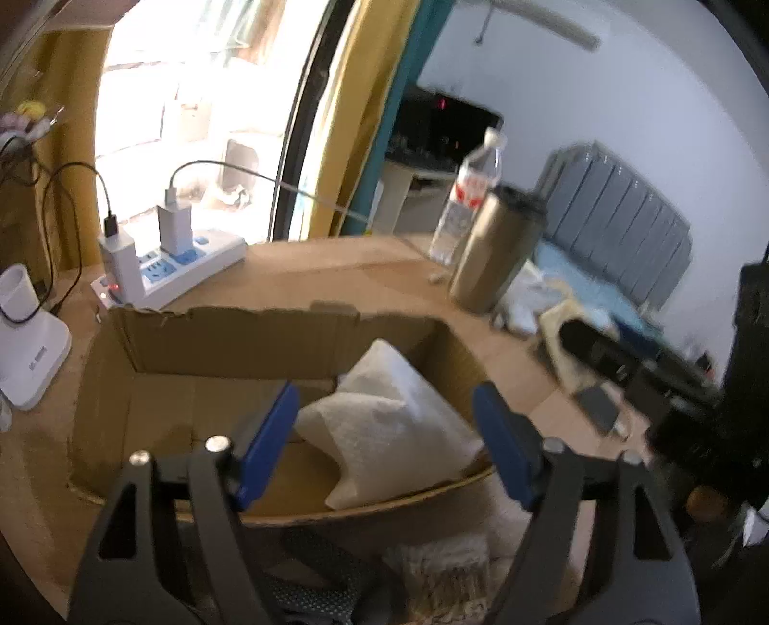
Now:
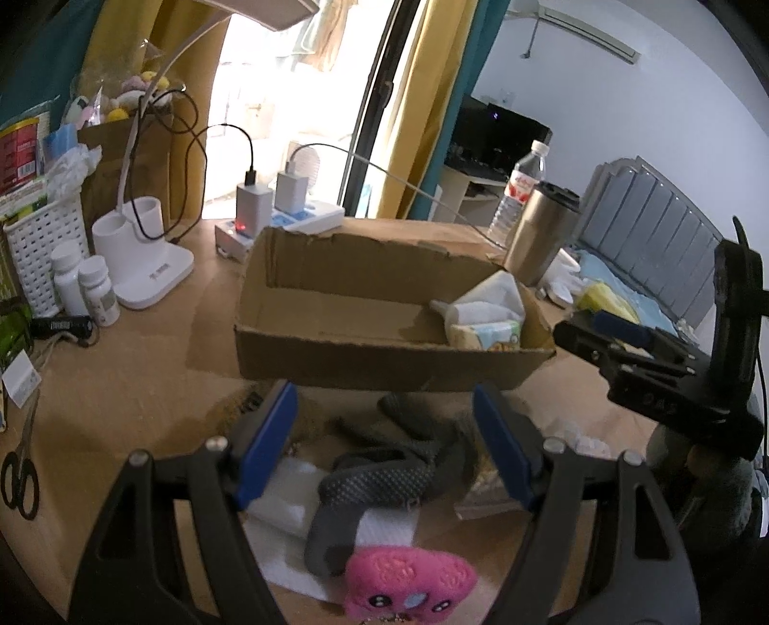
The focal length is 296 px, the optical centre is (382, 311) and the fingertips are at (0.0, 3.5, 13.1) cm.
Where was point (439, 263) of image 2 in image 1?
[346, 329]
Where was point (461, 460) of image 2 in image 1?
[386, 613]
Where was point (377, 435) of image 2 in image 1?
[277, 584]
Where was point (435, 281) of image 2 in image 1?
[343, 350]
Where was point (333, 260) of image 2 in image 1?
[202, 337]
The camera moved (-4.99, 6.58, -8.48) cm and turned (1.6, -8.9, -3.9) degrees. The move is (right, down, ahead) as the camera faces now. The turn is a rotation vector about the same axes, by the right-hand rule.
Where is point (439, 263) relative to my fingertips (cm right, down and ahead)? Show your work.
In image 1: (346, 329)
Lens distortion: small
Corrected for the turn = (346, 329) rotated by (-1.6, 8.9, 3.9) degrees = (391, 336)
Disparity in y = 336 - 263 = 73 px
Pixels from centre = 336 - 311 = 25 px
Depth = (focal length * move down - pixels from centre * move ahead) / disparity = (296 * 6.58 - 25 * (-8.48)) / 73 = (1947.68 - (-212)) / 73 = 2159.68 / 73 = 29.6 cm
Right of the camera: about 5.9 cm
Down from the camera: about -4.8 cm
From the fingertips = (right, down, depth) - fingertips = (5.9, -4.8, 29.6) - (0.0, 3.5, 13.1) = (5.9, -8.3, 16.5) cm
Would the fingertips close on that exact spot? no
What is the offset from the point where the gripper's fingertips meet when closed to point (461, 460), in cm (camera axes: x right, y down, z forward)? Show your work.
In image 1: (386, 613)
Lens distortion: too large to triangulate
Depth: about 17.4 cm
Right of the camera: about 5.3 cm
Down from the camera: about 10.0 cm
From the fingertips = (right, down, depth) - fingertips = (5.3, 10.0, 17.4) - (0.0, 3.5, 13.1) = (5.3, 6.5, 4.3) cm
Would the fingertips close on that exact spot? no
